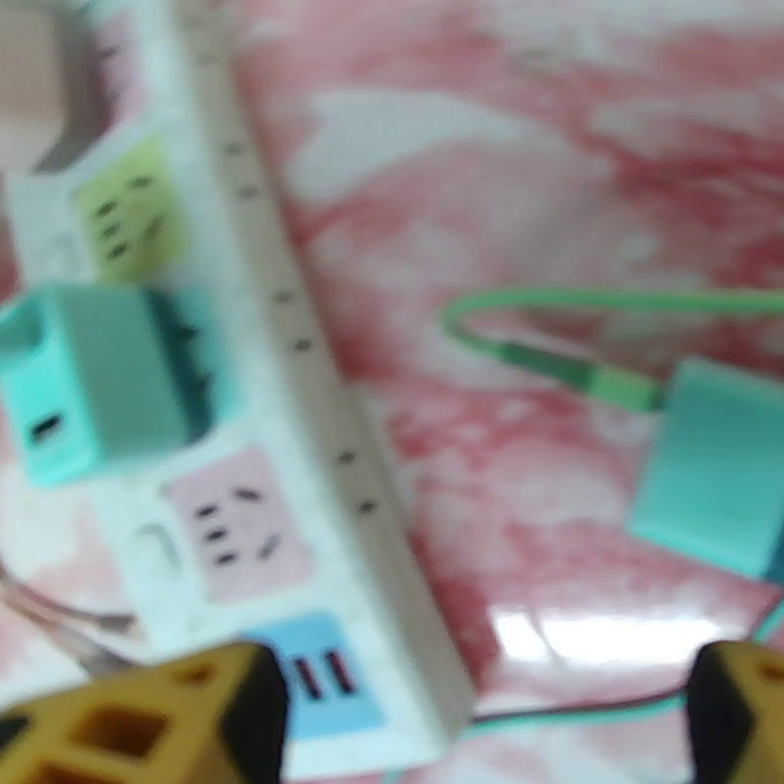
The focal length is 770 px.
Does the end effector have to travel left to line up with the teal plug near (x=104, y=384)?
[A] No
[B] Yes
[B] Yes
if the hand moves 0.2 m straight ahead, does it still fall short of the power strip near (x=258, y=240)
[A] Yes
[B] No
[B] No
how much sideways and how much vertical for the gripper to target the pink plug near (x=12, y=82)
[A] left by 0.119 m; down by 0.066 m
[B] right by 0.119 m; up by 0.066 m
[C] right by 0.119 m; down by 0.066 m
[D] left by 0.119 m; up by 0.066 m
[D] left by 0.119 m; up by 0.066 m
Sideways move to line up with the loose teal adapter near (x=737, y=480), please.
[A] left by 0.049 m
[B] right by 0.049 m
[B] right by 0.049 m
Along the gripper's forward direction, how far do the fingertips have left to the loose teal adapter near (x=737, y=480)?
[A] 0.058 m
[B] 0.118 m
[A] 0.058 m
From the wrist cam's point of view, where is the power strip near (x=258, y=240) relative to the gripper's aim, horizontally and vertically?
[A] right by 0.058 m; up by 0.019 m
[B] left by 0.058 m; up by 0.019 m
[B] left by 0.058 m; up by 0.019 m
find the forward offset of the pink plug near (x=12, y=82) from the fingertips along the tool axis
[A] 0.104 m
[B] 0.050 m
[A] 0.104 m
